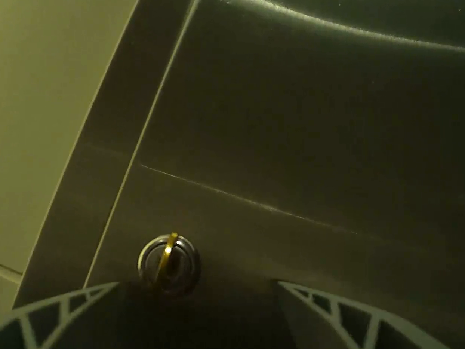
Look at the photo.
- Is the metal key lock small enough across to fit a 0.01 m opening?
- no
